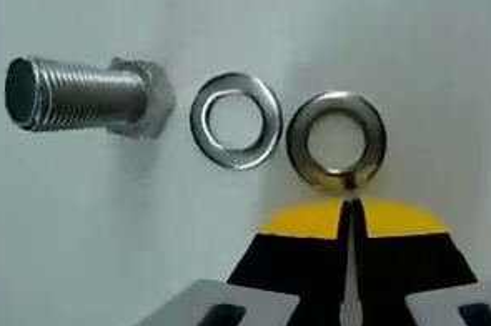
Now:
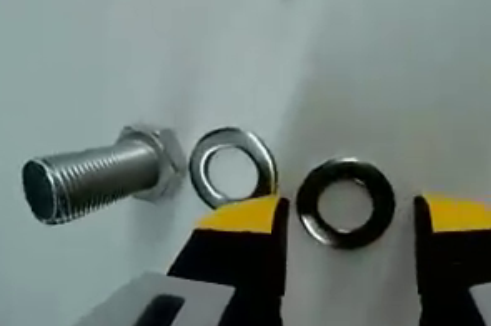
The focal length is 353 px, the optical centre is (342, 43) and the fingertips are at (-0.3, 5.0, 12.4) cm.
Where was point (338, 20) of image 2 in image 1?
out of view
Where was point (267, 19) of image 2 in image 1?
out of view
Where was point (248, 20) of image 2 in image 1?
out of view
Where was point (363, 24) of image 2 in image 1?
out of view
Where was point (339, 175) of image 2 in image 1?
[330, 109]
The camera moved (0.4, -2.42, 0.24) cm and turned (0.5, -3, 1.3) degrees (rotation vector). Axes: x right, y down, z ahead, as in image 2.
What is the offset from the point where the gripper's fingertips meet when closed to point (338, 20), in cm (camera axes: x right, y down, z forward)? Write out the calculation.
Same point in image 1: out of view, so can't triangulate
Estimated depth ≈ 13.7 cm
Right of the camera = (x - centre x) * depth / focal length = (338 - 342) * 13.7 / 353 = -0.2 cm
Down from the camera = (y - centre y) * depth / focal length = (20 - 43) * 13.7 / 353 = -0.9 cm
From the fingertips = (right, down, depth) - fingertips = (-0.2, -0.9, 13.7) - (-0.3, 5.0, 12.4) = (0.1, -5.9, 1.3) cm
If I closed now, would that point be between the fingertips? no
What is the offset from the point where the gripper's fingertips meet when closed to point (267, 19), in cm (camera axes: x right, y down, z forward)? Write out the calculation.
Same point in image 1: out of view, so can't triangulate
Estimated depth ≈ 13.7 cm
Right of the camera = (x - centre x) * depth / focal length = (267 - 342) * 13.7 / 353 = -2.9 cm
Down from the camera = (y - centre y) * depth / focal length = (19 - 43) * 13.7 / 353 = -0.9 cm
From the fingertips = (right, down, depth) - fingertips = (-2.9, -0.9, 13.7) - (-0.3, 5.0, 12.4) = (-2.6, -5.9, 1.3) cm
If I closed now, would that point be between the fingertips? no
